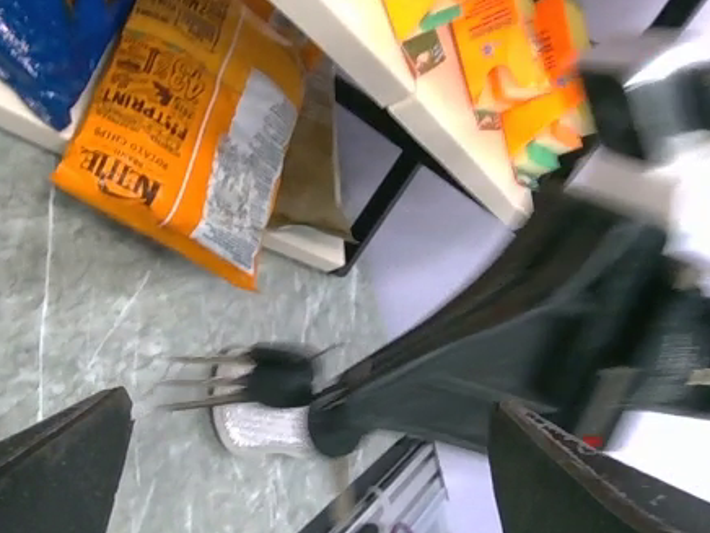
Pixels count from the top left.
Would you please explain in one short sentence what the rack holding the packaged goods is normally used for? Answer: It is normally used for storing or displaying items.
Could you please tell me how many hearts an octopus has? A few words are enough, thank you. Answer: Three hearts
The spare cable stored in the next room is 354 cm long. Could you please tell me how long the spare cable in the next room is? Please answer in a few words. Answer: 354 cm
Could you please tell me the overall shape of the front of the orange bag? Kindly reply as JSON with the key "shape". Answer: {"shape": "rectangular"}
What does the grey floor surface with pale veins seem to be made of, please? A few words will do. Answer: Marble or marble-look material
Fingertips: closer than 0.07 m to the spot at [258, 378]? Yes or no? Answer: No.
